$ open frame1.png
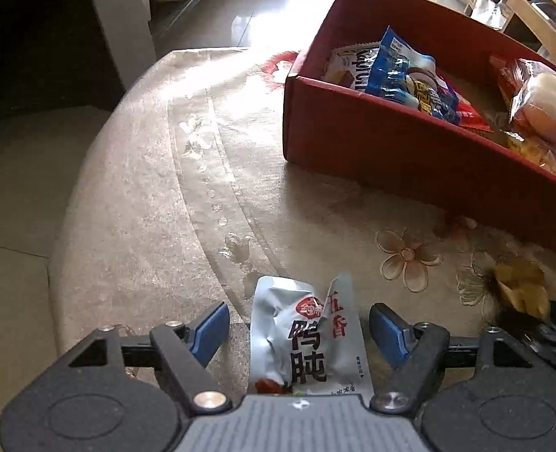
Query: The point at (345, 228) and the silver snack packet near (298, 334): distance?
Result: about 0.072 metres
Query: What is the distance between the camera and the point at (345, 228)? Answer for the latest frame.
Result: about 0.174 metres
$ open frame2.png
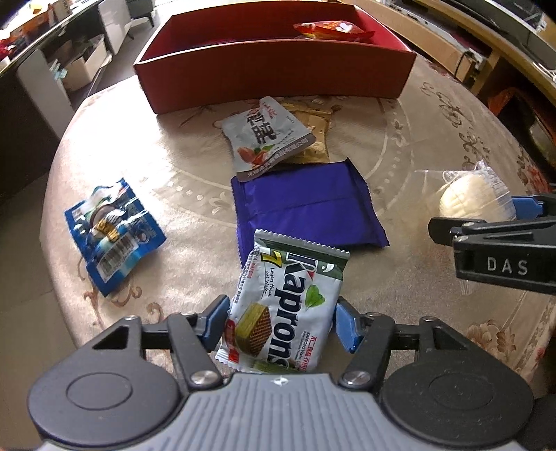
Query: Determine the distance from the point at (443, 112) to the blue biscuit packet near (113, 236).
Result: about 0.343 metres
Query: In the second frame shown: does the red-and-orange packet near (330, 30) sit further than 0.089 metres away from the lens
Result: yes
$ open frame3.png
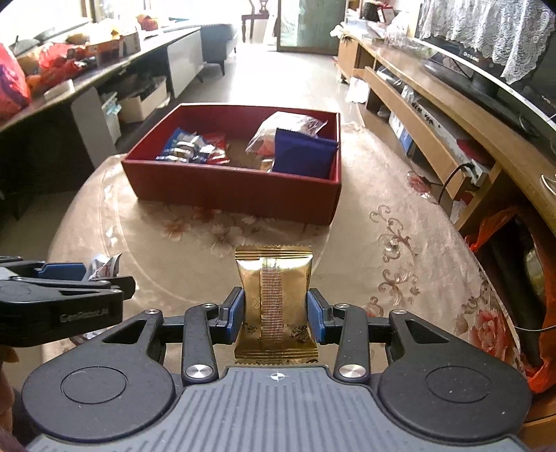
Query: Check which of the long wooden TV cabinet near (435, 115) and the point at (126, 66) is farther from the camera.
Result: the point at (126, 66)
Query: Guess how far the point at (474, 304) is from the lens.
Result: about 0.229 metres
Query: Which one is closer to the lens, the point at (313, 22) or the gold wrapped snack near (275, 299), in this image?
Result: the gold wrapped snack near (275, 299)
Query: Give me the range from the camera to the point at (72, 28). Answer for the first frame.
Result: about 0.278 metres
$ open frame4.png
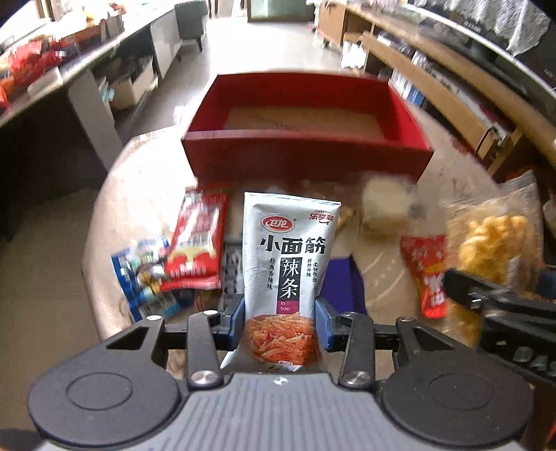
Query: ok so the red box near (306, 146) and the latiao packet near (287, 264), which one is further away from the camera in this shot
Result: the red box
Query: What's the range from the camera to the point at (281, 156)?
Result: about 0.248 metres
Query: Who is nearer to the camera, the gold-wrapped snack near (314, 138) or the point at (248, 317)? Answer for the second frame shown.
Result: the point at (248, 317)
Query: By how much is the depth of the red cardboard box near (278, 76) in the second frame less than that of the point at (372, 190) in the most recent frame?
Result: 0.036 metres
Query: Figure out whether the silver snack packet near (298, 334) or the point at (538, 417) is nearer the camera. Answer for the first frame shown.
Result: the point at (538, 417)
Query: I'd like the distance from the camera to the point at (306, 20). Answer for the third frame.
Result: about 1.780 metres
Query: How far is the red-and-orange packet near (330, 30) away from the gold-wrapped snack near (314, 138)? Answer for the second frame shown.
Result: about 0.141 metres
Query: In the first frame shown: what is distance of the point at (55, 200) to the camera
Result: about 0.398 metres
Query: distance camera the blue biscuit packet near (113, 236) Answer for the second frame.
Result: about 0.150 metres
